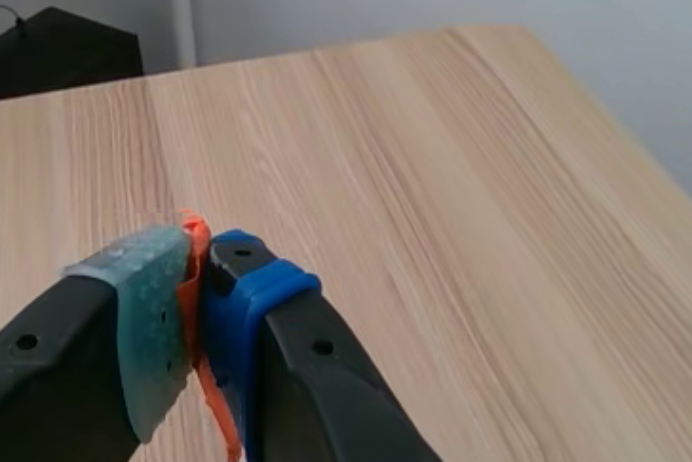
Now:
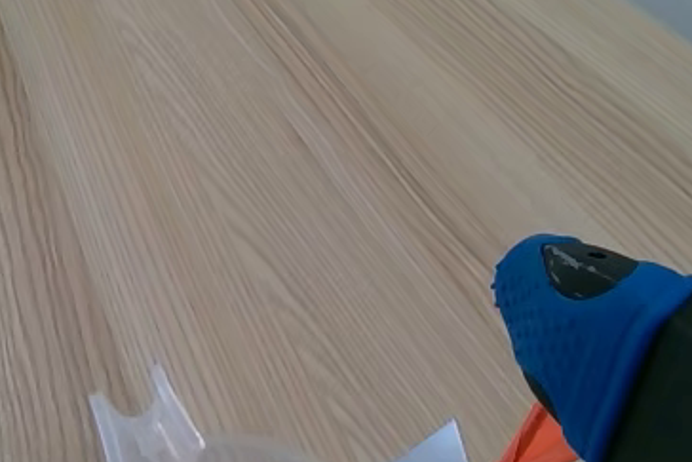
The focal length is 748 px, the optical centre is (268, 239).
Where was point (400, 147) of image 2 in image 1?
[478, 311]
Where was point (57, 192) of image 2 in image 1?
hidden
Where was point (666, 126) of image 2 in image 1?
out of view
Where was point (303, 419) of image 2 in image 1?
out of view
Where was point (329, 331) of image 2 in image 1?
out of view
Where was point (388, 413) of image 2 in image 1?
out of view
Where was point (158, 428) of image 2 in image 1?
out of view
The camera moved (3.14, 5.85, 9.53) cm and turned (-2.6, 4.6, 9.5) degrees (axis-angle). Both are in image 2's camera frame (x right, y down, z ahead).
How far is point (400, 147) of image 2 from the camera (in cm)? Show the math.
In image 1: (478, 311)
Lens distortion: small
Corrected for the turn = (478, 311) rotated by (2.6, -4.6, -9.5) degrees = (420, 246)
Shift in y = 246 - 147 = 99 px
Pixels from centre = 246 - 239 = 7 px
Depth = (focal length * move down - pixels from centre * move ahead) / shift = (748 * 5.85 - 7 * 9.53) / 99 = (4375.8 - 66.71) / 99 = 4309.09 / 99 = 43.5 cm
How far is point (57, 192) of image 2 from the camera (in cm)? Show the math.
In image 1: hidden, so can't triangulate
Depth by eye: about 42.8 cm
